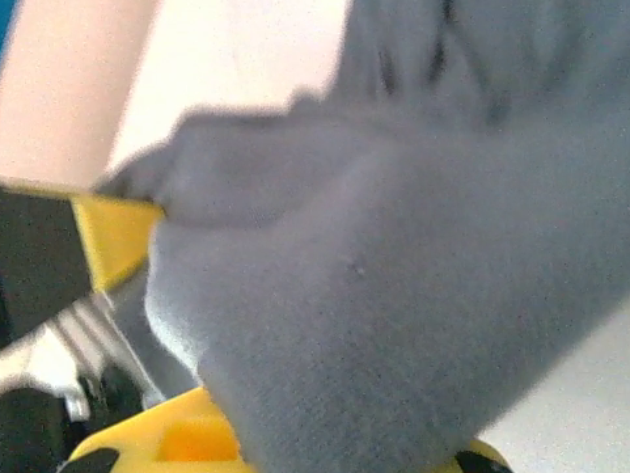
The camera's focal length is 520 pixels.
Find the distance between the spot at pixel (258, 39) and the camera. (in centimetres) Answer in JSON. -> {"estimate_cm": 43.0}
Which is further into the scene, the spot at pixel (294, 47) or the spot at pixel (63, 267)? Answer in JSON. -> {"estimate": "spot at pixel (294, 47)"}
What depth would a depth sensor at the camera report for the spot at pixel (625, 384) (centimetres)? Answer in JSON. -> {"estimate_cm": 22.1}
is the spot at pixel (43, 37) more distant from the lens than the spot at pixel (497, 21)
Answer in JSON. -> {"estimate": true}
